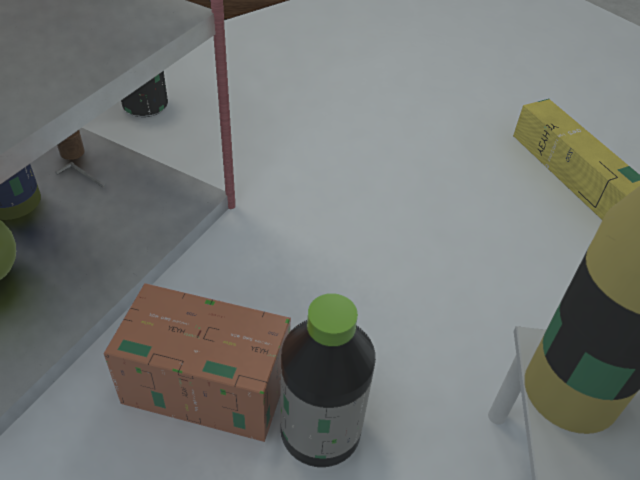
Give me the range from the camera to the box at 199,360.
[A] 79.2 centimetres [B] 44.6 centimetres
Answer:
B
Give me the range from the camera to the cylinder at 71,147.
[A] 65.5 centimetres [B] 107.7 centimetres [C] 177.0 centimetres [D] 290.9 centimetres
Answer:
A
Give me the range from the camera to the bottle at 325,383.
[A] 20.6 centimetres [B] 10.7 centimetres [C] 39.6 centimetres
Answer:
C
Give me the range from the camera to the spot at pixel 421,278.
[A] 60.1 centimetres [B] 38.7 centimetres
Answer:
A
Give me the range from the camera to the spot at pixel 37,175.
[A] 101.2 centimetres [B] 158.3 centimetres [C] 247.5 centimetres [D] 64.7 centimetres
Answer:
D
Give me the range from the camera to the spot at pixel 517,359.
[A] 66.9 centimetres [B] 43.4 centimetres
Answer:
B
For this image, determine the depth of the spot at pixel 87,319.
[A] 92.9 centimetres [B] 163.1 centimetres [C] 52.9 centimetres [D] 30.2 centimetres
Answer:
C
